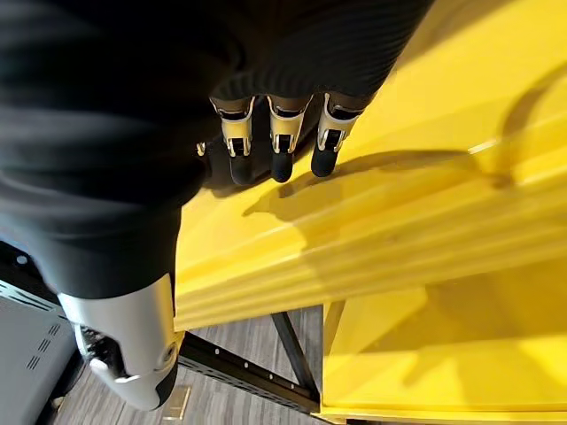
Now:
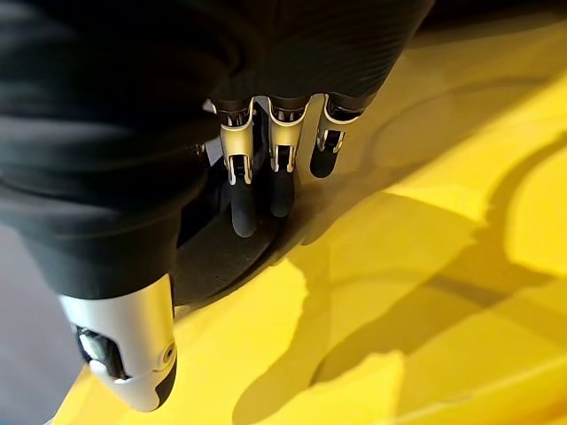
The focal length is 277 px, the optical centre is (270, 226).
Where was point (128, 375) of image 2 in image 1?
on the gripper
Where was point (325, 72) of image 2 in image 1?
on the gripper
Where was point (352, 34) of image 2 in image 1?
on the gripper
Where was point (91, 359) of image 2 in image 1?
on the gripper
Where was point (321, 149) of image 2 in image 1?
on the gripper
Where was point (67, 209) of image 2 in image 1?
on the gripper
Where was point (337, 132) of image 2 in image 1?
on the gripper
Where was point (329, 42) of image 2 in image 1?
on the gripper
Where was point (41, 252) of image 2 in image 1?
on the gripper
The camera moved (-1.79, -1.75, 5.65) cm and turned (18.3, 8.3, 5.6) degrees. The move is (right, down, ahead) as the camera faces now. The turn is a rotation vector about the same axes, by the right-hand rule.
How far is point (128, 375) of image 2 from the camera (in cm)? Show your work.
Match in image 1: it moves with the camera, so can't triangulate
Estimated depth ≈ 8.1 cm
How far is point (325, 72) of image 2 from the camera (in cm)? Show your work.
Match in image 1: it moves with the camera, so can't triangulate
Estimated depth ≈ 7.8 cm
